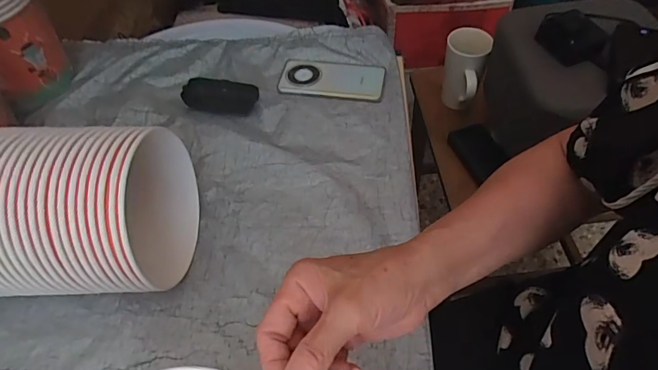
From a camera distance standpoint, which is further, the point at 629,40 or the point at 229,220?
the point at 629,40

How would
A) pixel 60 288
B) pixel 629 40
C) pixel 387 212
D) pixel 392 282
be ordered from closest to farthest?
pixel 392 282 < pixel 60 288 < pixel 387 212 < pixel 629 40

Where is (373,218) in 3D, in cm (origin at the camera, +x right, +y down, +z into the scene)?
(5.5, 4.1, 51.5)

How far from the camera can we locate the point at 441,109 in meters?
0.887

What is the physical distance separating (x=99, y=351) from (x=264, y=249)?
0.189m

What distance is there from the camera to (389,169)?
0.553m

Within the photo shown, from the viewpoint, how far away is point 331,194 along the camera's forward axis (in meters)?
0.530

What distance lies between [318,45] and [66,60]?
0.395 m

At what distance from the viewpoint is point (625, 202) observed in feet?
0.967

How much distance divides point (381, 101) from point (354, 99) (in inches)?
1.64

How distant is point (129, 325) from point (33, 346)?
0.303 ft

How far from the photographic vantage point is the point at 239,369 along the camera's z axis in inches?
16.57

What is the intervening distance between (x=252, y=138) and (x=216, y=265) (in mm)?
187

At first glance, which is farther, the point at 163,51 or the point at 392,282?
the point at 163,51

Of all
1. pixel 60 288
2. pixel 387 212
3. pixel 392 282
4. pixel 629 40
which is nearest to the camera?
pixel 392 282

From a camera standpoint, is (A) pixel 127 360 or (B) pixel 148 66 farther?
(B) pixel 148 66

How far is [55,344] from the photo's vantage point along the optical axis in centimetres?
44.6

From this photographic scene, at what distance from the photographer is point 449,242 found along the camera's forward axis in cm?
30.1

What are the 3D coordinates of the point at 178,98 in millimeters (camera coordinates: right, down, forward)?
(-223, -129, 657)

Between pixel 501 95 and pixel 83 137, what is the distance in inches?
30.35

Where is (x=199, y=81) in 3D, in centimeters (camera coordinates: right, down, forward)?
(-18.9, -15.3, 64.4)

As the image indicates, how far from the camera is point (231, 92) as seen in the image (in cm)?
65.1

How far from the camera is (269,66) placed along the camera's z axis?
0.693 metres
